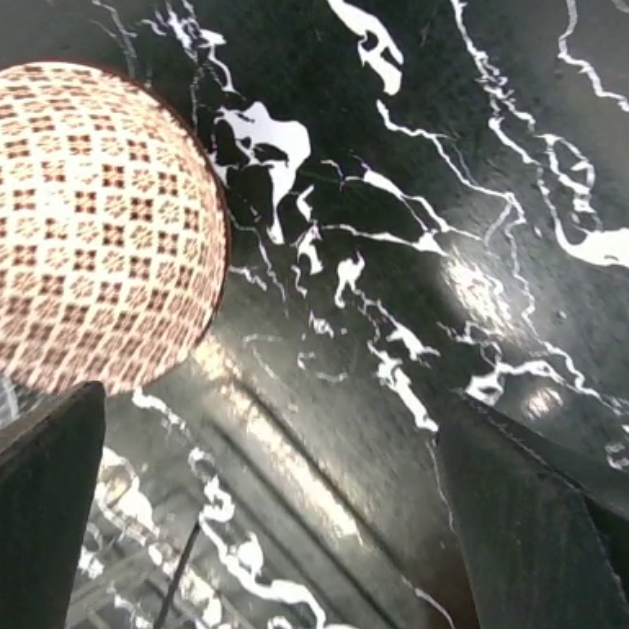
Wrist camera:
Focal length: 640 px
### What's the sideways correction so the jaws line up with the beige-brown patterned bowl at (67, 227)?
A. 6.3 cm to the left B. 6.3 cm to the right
A

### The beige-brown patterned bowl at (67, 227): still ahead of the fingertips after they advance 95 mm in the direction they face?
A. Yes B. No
B

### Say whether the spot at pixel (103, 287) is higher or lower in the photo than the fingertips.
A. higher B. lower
A

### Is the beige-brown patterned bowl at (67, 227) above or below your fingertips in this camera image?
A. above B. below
A

